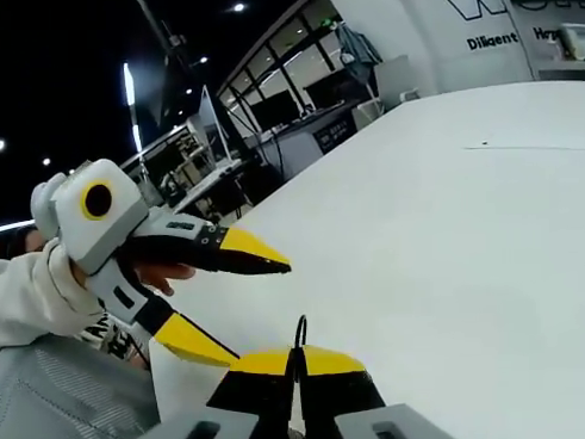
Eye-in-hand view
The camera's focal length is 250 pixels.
Relative to the camera, the spot at (322, 45) sits at a depth of 2.9 m.
The 3D distance between the spot at (402, 35) and the spot at (303, 14) comes to 1.9 m.
In this image, the depth of the spot at (443, 385) is roughly 0.1 m.
In this image, the depth of the spot at (303, 14) is roughly 2.8 m.
The spot at (443, 385) and the spot at (322, 45) sit about 3.8 m from each other.
From the camera's viewpoint, the closer of the spot at (142, 239) and the spot at (311, 36) is the spot at (142, 239).
